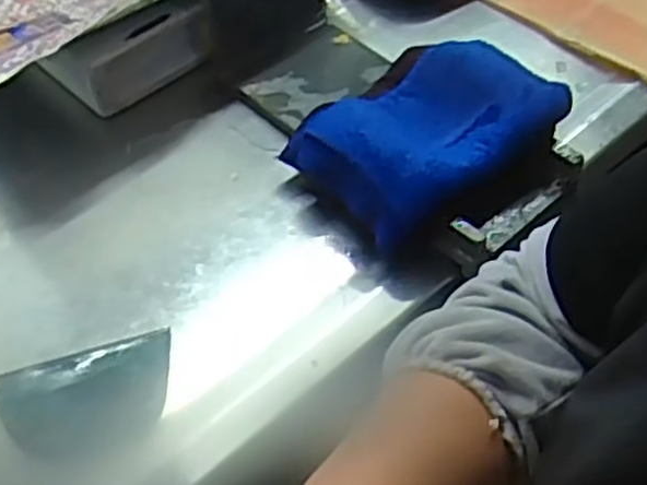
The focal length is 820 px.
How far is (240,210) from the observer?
1.752ft

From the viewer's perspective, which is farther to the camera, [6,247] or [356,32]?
[356,32]

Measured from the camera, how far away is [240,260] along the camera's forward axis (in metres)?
0.518

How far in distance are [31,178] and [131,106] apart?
3.37 inches

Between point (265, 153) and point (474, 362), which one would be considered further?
point (265, 153)

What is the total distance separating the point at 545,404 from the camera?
0.359m

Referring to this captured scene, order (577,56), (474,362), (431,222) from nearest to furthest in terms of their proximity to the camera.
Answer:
(474,362), (431,222), (577,56)

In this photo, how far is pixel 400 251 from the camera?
49.9 cm

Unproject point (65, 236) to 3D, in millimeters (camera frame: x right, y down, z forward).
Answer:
(-159, -4, 515)

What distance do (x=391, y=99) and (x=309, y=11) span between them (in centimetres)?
14.4

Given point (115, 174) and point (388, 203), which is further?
point (115, 174)

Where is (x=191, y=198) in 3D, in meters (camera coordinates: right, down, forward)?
(-0.085, -0.029, 0.536)

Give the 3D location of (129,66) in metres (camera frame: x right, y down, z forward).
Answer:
(-0.133, -0.121, 0.570)

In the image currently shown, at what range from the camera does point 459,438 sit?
34.3cm

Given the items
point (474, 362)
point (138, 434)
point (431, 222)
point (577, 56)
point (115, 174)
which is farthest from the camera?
point (577, 56)

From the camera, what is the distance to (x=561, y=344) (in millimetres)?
379

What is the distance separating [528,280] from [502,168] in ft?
0.422

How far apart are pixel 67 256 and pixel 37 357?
68mm

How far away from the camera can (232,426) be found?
0.429 meters

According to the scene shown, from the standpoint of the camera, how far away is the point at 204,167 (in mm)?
550

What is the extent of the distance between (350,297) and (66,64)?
247 millimetres

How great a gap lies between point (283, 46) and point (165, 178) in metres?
0.145

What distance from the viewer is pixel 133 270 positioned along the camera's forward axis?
50.2cm
